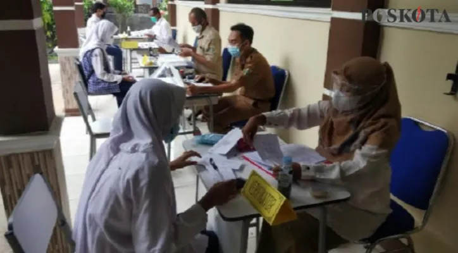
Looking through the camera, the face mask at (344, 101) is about 2.37 metres away.
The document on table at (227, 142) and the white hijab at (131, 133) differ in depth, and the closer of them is the white hijab.
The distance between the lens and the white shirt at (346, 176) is 2.26 metres.
